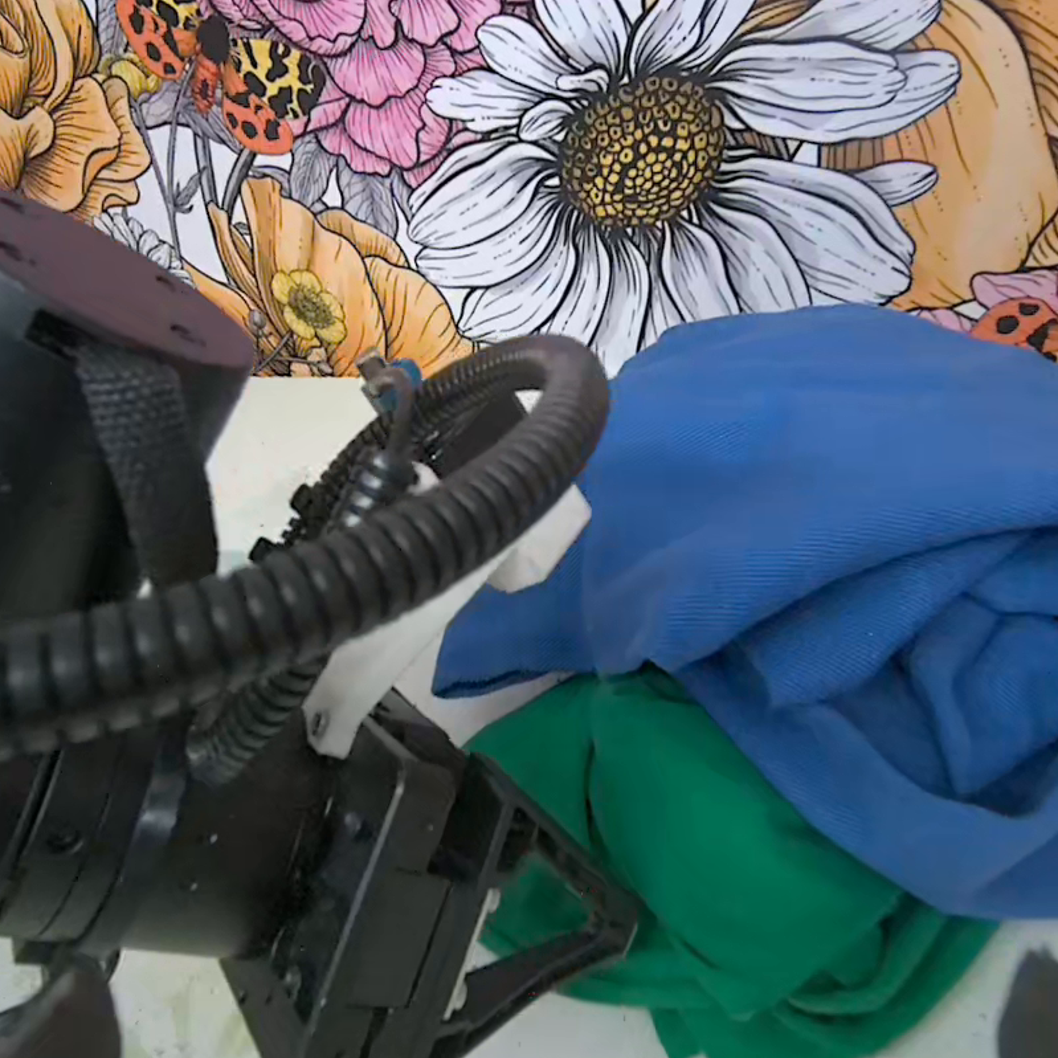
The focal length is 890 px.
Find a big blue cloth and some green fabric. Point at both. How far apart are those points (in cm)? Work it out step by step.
Big blue cloth: at (930, 555), depth ≈ 26.4 cm
Green fabric: at (788, 963), depth ≈ 24.6 cm
Difference in the image plane ≈ 11.4 cm
Depth difference = 26.4 − 24.6 = 1.8 cm
Distance = √(difference in the image plane² + depth difference²) = √(11.4² + 1.8²) = 11.5 cm
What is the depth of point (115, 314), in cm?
12.9
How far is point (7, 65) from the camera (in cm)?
62.3
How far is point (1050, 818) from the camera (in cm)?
23.0
